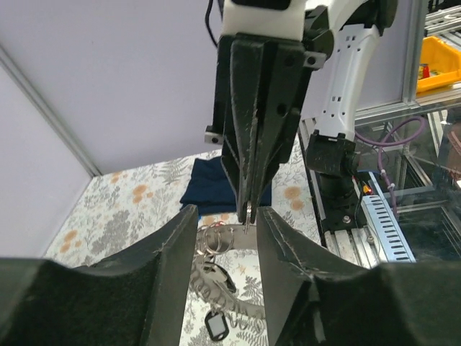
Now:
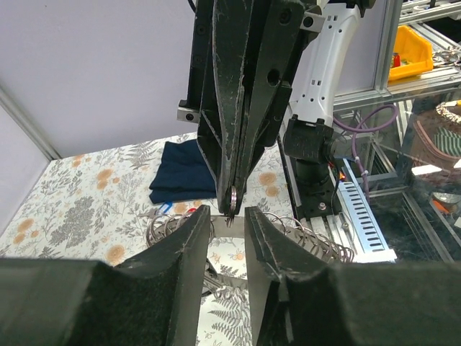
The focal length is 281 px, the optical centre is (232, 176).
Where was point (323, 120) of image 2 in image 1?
[343, 135]
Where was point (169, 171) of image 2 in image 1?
[198, 186]
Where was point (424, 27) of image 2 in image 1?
[457, 35]
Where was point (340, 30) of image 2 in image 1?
[358, 49]
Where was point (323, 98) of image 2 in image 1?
[343, 113]
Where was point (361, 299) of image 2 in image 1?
on the gripper
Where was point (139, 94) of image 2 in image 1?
[171, 114]
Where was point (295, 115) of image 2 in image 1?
[317, 130]
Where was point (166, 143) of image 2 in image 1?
[196, 159]
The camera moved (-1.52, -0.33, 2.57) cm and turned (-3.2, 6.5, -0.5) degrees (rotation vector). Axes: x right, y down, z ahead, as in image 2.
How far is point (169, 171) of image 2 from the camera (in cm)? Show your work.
Match in image 1: (198, 186)
Lens distortion: small
Corrected for the turn = (198, 186) rotated by (3.2, -6.5, 0.5) degrees = (165, 170)
Parallax in x = 165 - 169 = -4 px, too small to triangulate
Estimated depth: about 67.0 cm
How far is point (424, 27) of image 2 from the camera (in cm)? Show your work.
Match in image 1: (457, 35)
Lens distortion: small
Corrected for the turn = (457, 35) rotated by (3.2, -6.5, 0.5) degrees = (415, 29)
Parallax in x = 415 - 424 = -9 px, too small to triangulate
Estimated depth: about 97.7 cm
